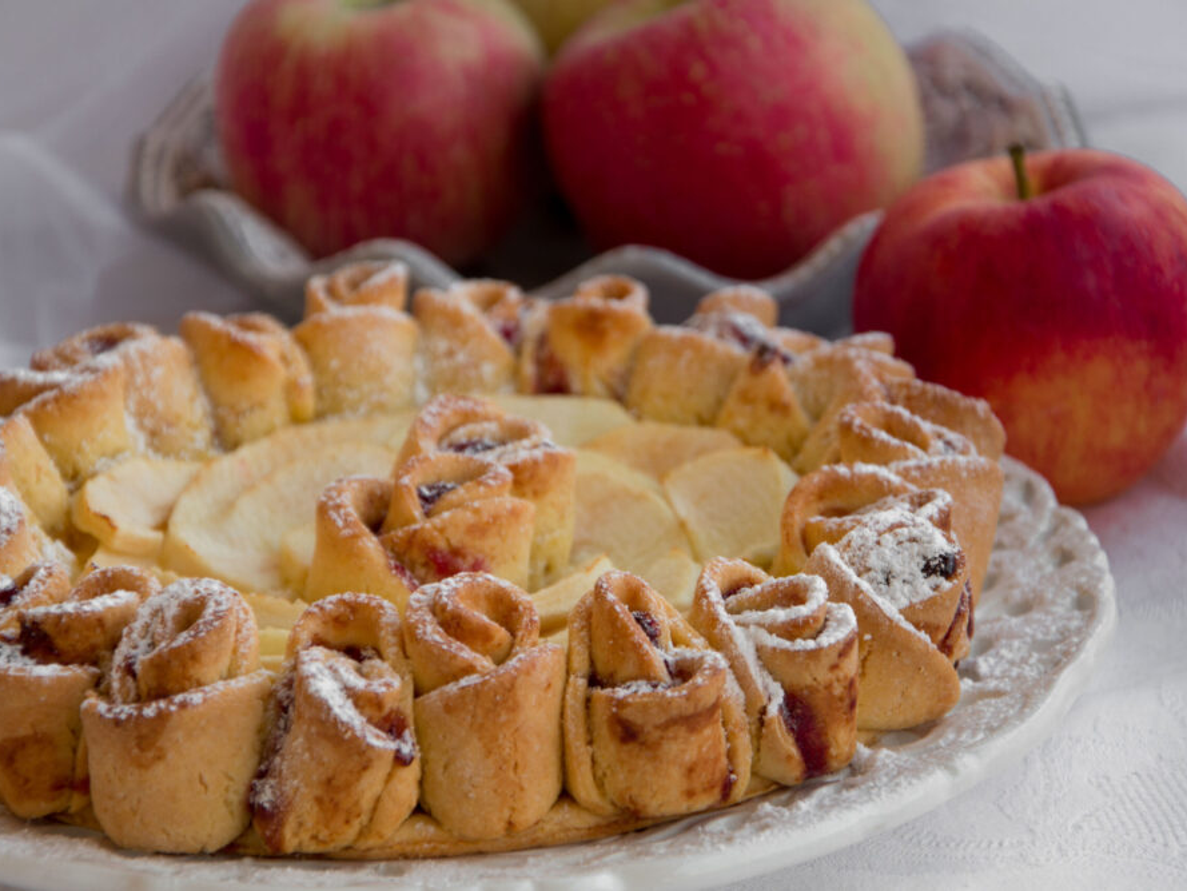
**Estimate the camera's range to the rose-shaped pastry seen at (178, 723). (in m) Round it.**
Depth: 0.36m.

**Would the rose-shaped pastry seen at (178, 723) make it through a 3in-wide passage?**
yes

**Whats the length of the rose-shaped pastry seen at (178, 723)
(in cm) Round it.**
I'd put the rose-shaped pastry seen at (178, 723) at 5cm.

